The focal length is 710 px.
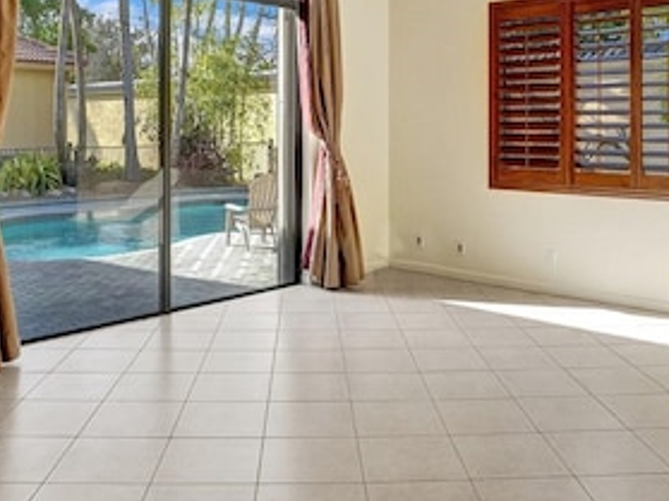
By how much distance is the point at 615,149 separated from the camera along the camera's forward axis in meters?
5.30

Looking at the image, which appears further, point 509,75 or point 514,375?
point 509,75

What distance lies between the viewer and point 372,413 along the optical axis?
360 centimetres

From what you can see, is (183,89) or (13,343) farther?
(183,89)

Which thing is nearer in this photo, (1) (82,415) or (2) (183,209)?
(1) (82,415)

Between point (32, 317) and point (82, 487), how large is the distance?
207 cm

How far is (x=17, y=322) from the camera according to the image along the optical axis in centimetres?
453

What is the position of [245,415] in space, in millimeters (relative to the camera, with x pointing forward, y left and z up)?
(3559, 423, -749)

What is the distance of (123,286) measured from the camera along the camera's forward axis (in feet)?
16.9

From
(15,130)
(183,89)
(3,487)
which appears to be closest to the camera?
(3,487)

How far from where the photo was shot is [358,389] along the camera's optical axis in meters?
3.90

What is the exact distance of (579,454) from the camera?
10.5 ft

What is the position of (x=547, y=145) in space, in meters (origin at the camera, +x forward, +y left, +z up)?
(5.61, -1.70, 0.86)

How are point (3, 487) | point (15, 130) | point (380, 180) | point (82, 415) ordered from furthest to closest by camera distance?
point (380, 180) > point (15, 130) > point (82, 415) > point (3, 487)

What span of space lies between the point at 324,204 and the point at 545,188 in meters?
1.79

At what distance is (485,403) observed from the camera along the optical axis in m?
3.72

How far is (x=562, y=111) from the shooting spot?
5.48 meters

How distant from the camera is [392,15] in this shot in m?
6.40

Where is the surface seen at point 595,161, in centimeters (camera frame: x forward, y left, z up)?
(540, -199, 70)

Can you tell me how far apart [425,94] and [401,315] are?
84.7 inches

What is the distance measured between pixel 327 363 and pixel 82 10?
273 cm

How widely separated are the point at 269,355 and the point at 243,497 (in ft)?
5.25

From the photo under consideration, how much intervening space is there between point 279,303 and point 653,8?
353 centimetres
